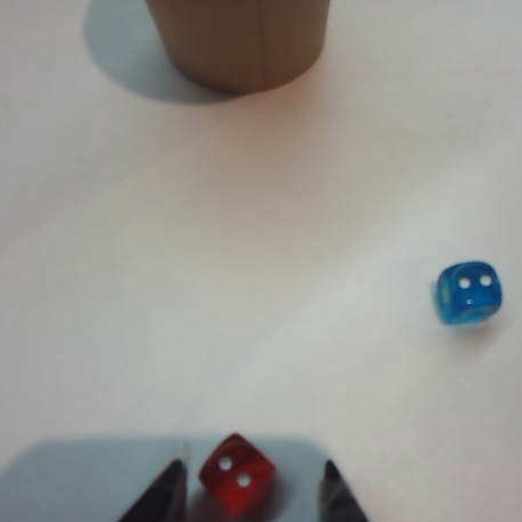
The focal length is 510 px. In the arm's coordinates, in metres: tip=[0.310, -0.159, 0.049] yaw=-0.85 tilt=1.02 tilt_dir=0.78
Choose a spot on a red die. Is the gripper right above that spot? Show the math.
Red die: at (238, 473)
Going straight down, the gripper lands at: (255, 484)
Error right in the picture ≈ -0.003 m
Error up in the picture ≈ 0.001 m
Picture right, in the arm's axes = (cos(yaw), sin(yaw)) = (cos(-0.85), sin(-0.85)) = (0.660, -0.751)
Picture up, in the arm's axes = (-sin(yaw), cos(yaw)) = (0.751, 0.660)
Move = error right * picture right + error up * picture up = -0.003 * (0.660, -0.751) + 0.001 * (0.751, 0.660) = (-0.001, 0.003) m
New position = tip + move = (0.310, -0.159) + (-0.001, 0.003) = (0.309, -0.156) m
Distance to move = sqrt((-0.001)^2 + 0.003^2) = 0.003 m
Lined up (within 0.02 m)? 0.003 < 0.02, so yes
